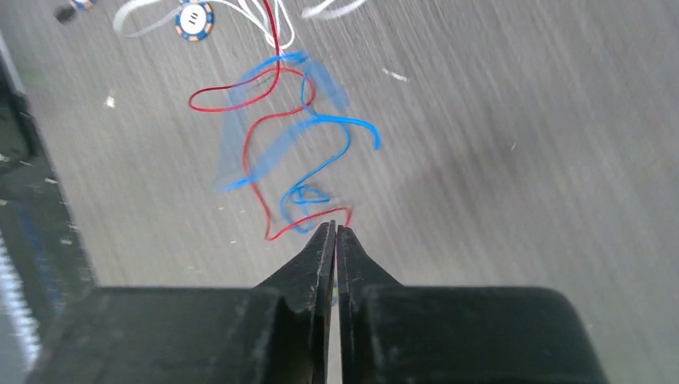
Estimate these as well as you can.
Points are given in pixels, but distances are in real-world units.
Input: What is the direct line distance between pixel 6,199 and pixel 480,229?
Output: 509 millimeters
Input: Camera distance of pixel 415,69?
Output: 290 millimeters
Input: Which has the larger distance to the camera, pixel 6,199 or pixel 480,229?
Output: Pixel 6,199
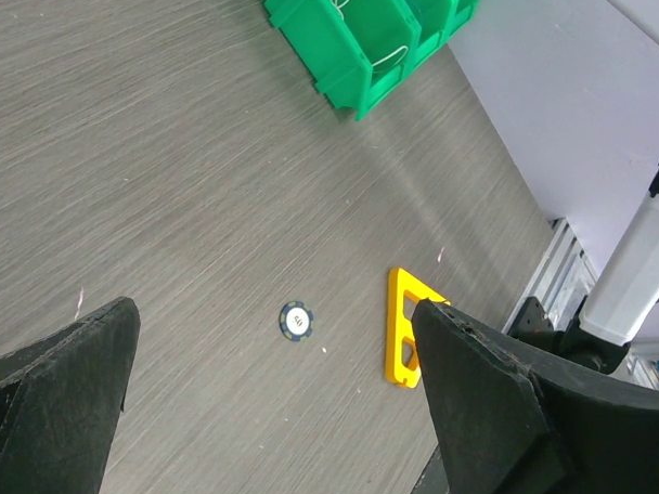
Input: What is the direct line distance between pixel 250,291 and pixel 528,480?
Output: 379 millimeters
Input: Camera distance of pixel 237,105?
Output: 482 millimeters
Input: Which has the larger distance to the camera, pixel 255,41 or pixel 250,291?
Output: Pixel 255,41
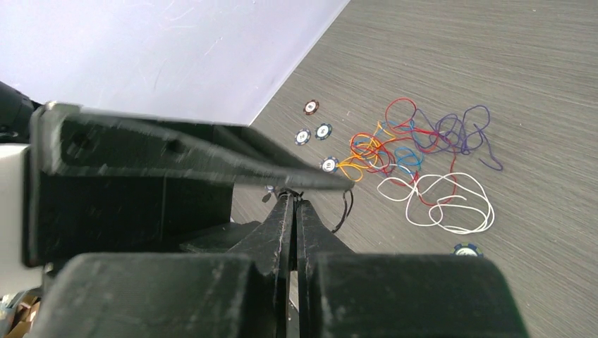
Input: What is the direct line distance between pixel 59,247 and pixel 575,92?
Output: 570 millimeters
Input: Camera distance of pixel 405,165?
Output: 508 millimeters
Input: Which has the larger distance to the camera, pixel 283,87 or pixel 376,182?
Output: Pixel 283,87
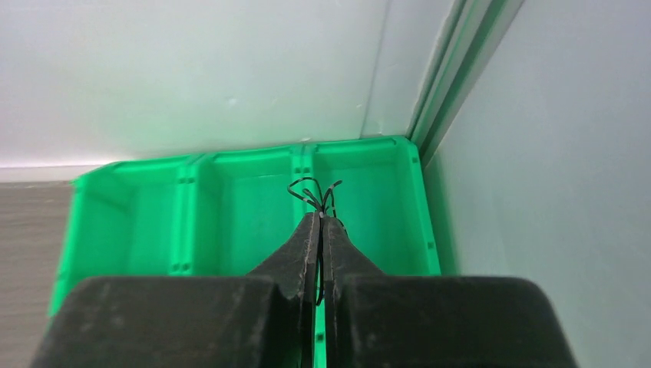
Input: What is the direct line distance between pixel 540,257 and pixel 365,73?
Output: 198 millimeters
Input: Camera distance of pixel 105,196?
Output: 374 millimeters
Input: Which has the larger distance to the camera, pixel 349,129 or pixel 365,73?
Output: Pixel 349,129
